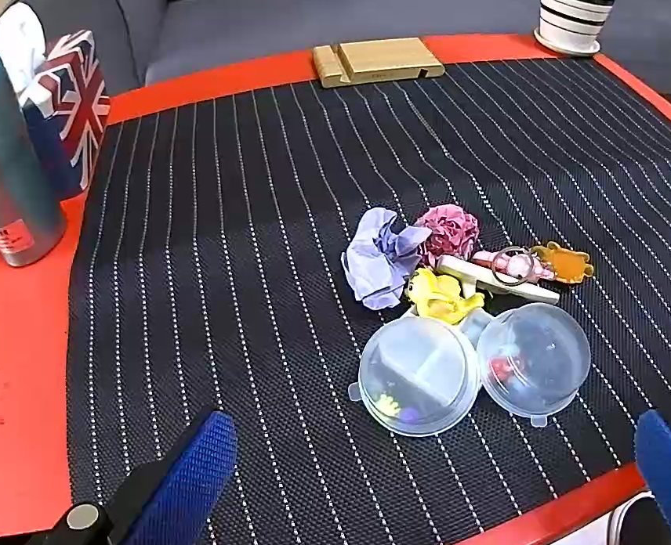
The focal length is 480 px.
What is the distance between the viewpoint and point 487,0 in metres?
0.763

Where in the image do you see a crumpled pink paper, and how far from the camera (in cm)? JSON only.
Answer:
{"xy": [448, 230], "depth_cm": 27.8}

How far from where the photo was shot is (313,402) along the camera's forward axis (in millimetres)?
247

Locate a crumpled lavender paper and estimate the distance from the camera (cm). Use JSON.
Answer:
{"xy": [379, 254], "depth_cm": 25.1}

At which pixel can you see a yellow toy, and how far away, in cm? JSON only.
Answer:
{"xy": [442, 293], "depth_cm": 25.1}

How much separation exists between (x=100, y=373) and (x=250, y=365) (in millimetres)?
97

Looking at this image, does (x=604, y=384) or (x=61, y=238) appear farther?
(x=61, y=238)

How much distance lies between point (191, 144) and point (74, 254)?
0.473 ft

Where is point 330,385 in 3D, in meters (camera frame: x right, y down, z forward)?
(-0.004, 0.060, 0.252)

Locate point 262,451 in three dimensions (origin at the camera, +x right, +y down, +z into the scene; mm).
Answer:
(-39, 89, 230)

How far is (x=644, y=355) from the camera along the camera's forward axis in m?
0.243

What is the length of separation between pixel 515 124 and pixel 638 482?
1.077 ft

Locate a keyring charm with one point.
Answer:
(513, 267)

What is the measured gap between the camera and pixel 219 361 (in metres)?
0.265

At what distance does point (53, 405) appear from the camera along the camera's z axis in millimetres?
253

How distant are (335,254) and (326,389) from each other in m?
0.095

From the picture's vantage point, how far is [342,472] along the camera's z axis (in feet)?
0.720

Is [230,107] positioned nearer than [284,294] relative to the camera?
No

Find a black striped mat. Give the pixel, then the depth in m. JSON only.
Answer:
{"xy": [273, 235], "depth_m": 0.323}

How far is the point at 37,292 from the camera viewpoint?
0.313 metres

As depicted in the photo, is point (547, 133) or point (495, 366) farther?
point (547, 133)

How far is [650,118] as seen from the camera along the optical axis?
421 millimetres
